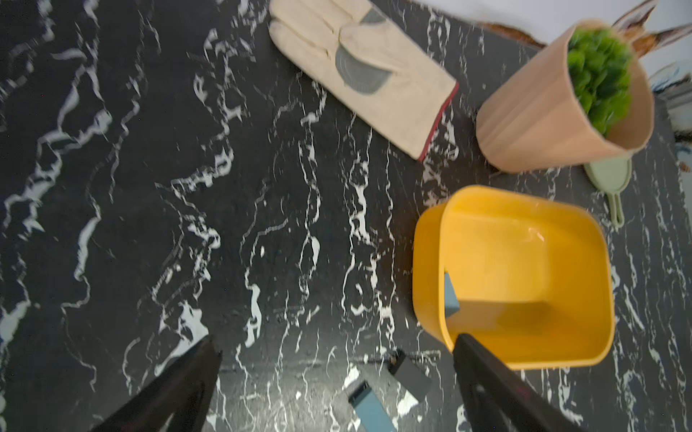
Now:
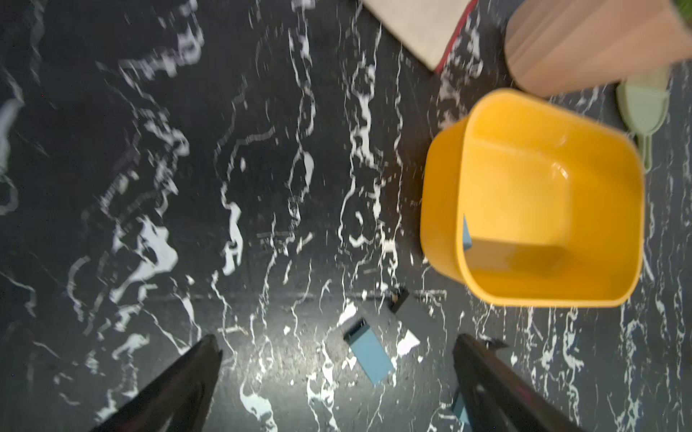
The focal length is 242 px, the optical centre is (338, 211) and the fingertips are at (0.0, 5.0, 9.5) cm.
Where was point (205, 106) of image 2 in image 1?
[234, 207]
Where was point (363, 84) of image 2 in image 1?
[359, 176]
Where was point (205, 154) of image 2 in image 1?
[233, 246]
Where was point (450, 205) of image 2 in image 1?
[433, 275]
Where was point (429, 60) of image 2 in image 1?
[412, 153]
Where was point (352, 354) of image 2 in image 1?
[356, 416]
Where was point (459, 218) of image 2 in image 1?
[440, 286]
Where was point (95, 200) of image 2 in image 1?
[148, 290]
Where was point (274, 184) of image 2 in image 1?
[287, 266]
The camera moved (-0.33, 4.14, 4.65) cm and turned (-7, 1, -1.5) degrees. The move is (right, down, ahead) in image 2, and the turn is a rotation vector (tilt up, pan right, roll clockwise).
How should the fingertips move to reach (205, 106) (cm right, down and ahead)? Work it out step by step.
In image 1: (234, 207)
Lens distortion: small, but non-square pixels can throw off triangulation
Depth ~ 18.8 cm
Right of the camera ~ -10.3 cm
Down from the camera ~ -7.6 cm
From the fingertips = (right, down, depth) - fingertips = (-10.3, -7.6, 18.8) - (0.0, 5.0, 9.5) = (-10.3, -12.6, 9.3) cm
If I closed now, would that point be between the fingertips? no
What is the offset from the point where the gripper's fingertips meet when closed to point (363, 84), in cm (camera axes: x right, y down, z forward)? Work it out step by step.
In image 1: (359, 176)
Lens distortion: small, but non-square pixels can throw off triangulation
Depth ~ 22.9 cm
Right of the camera ~ 2.4 cm
Down from the camera ~ -11.3 cm
From the fingertips = (right, down, depth) - fingertips = (2.4, -11.3, 22.9) - (0.0, 5.0, 9.5) = (2.4, -16.3, 13.4) cm
If I closed now, would that point be between the fingertips? no
